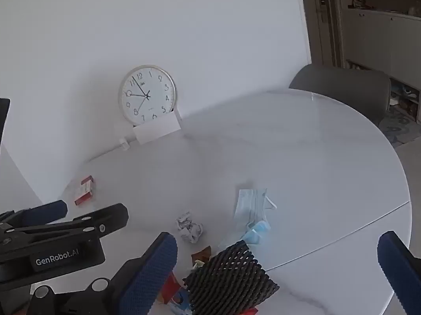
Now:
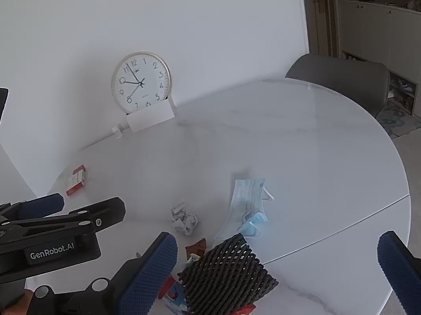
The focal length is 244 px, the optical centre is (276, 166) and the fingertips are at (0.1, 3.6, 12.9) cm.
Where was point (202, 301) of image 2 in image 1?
[205, 305]
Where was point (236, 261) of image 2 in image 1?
[239, 267]
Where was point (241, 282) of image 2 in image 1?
[243, 287]
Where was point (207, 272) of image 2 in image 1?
[211, 278]
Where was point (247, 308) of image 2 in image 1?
[249, 312]
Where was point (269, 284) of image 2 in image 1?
[270, 288]
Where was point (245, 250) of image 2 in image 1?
[247, 256]
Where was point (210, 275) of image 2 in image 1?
[213, 280]
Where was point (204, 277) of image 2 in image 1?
[207, 282]
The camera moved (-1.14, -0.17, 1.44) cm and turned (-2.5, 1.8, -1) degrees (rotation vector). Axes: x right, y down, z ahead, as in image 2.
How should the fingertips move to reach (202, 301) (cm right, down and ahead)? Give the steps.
In image 1: (205, 305)
Lens distortion: too large to triangulate
Depth by eye ~ 28.1 cm
Right of the camera ~ -10.0 cm
Down from the camera ~ 18.3 cm
From the fingertips = (right, down, depth) - fingertips = (-10.0, 18.3, 28.1) - (0.1, 3.6, 12.9) = (-10.1, 14.7, 15.2) cm
Between the fingers? no
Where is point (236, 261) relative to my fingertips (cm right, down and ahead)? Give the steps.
In image 1: (239, 267)
Lens distortion: small
Without the rotation = (239, 267) rotated by (2.5, -1.8, 1) degrees = (230, 255)
Shift in x = 230 - 236 = -6 px, too small to triangulate
Depth by eye ~ 30.8 cm
Right of the camera ~ -5.4 cm
Down from the camera ~ 13.0 cm
From the fingertips = (right, down, depth) - fingertips = (-5.4, 13.0, 30.8) - (0.1, 3.6, 12.9) = (-5.5, 9.4, 17.9) cm
Between the fingers? no
